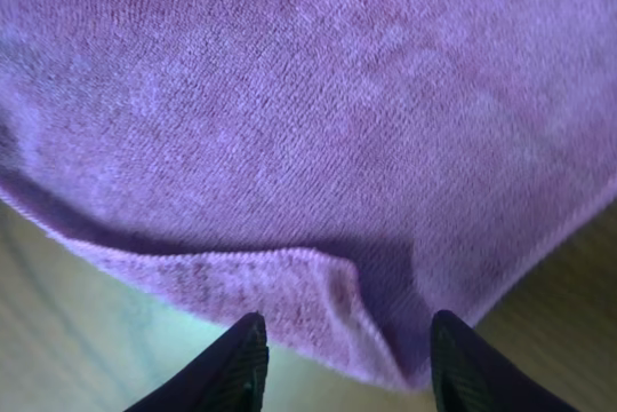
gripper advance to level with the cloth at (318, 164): 5.8 centimeters
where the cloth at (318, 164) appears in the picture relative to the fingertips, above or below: above
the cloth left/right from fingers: left: 1.0 centimeters
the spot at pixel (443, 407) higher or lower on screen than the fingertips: lower
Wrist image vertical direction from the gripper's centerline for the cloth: up
